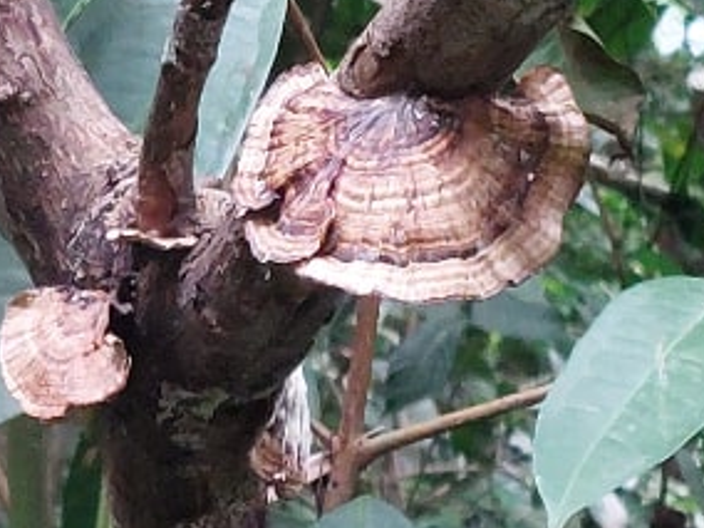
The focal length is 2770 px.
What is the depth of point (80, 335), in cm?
61.2
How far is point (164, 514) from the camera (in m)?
0.645
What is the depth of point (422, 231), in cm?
54.1
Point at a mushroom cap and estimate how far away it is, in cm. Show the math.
Location: (410, 184)
Edge pixels: (231, 187), (581, 179)
Size in the image = sqrt((581 - 231)^2 + (187 - 179)^2) = 350 px
Physical size ≈ 6.9 cm
Depth = focal length * physical size / size in the image = 2770 * 6.9 / 350 = 54.6 cm
